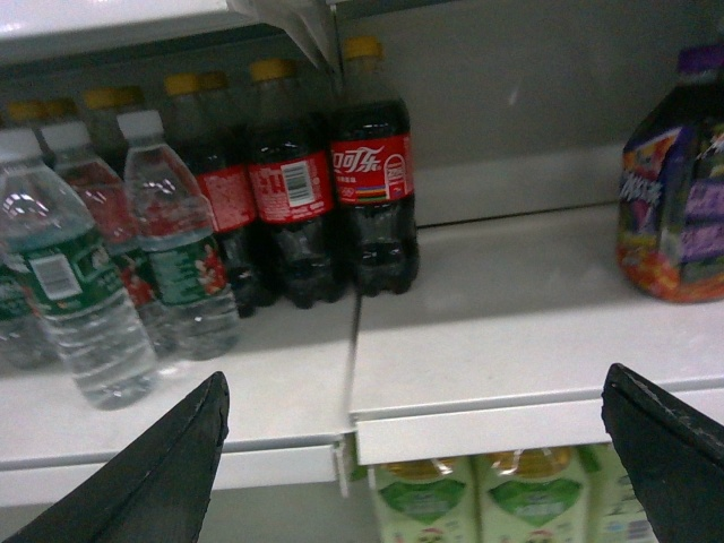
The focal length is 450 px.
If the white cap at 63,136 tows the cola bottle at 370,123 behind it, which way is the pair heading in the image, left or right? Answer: Left.
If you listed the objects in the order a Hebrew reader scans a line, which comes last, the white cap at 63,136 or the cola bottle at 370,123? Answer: The white cap.
